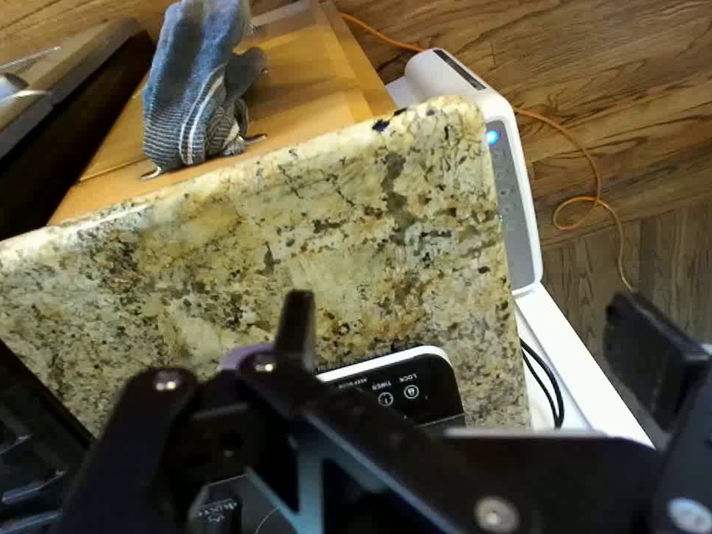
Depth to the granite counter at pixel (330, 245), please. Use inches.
17.6 in
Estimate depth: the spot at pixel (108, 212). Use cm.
41.3 cm
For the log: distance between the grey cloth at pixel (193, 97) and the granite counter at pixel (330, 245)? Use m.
0.240 m
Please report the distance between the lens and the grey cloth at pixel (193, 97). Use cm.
55.7 cm
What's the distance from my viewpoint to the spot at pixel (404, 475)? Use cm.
7.7 cm
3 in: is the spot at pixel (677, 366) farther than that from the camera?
Yep
